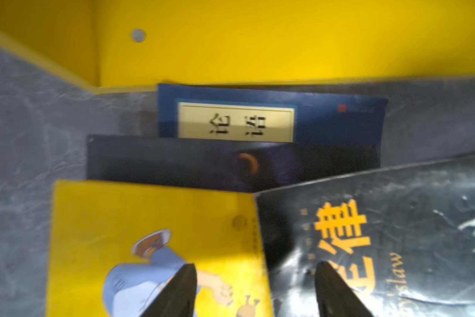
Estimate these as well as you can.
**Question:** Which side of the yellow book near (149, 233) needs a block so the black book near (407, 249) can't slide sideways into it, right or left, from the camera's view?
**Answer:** right

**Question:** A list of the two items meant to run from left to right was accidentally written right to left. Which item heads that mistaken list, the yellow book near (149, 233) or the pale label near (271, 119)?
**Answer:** the pale label

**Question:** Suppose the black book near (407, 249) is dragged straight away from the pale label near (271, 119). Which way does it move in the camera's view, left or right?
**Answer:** right

